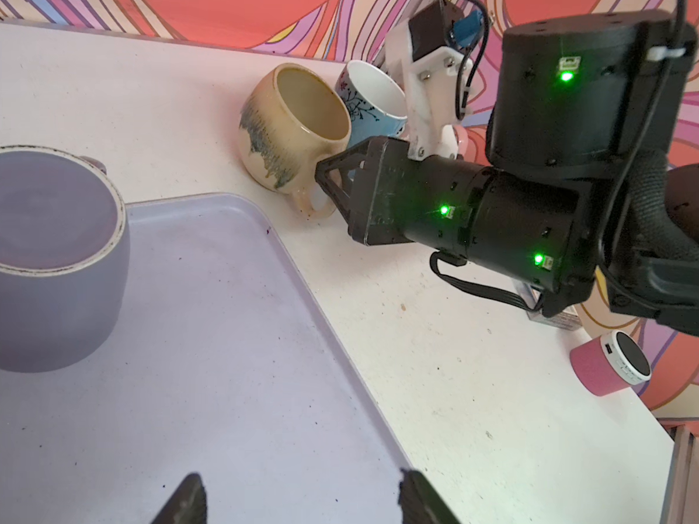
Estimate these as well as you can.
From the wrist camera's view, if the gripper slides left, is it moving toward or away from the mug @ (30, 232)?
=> Toward.
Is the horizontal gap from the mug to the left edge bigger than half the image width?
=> No.
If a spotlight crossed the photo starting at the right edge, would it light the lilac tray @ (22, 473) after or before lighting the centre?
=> After.
